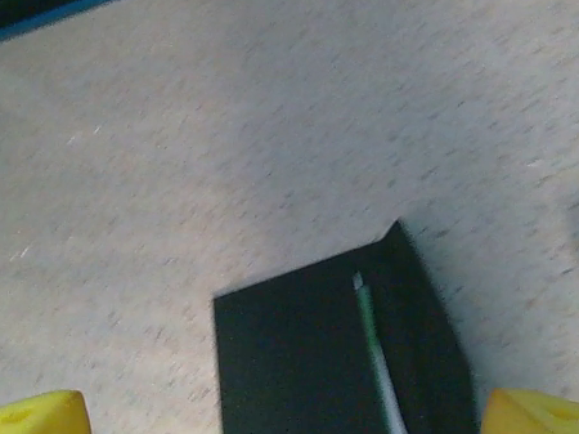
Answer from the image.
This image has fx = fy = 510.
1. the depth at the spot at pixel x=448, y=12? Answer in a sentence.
From the viewpoint of this photo, the spot at pixel x=448, y=12 is 34.3 centimeters away.
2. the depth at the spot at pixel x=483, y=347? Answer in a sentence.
From the viewpoint of this photo, the spot at pixel x=483, y=347 is 25.6 centimeters away.
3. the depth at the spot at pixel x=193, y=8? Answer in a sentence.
From the viewpoint of this photo, the spot at pixel x=193, y=8 is 48.7 centimeters away.
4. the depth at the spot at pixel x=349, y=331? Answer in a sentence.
From the viewpoint of this photo, the spot at pixel x=349, y=331 is 29.0 centimeters away.
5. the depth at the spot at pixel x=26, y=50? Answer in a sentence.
From the viewpoint of this photo, the spot at pixel x=26, y=50 is 63.0 centimeters away.
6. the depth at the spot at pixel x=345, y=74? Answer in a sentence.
From the viewpoint of this photo, the spot at pixel x=345, y=74 is 36.6 centimeters away.
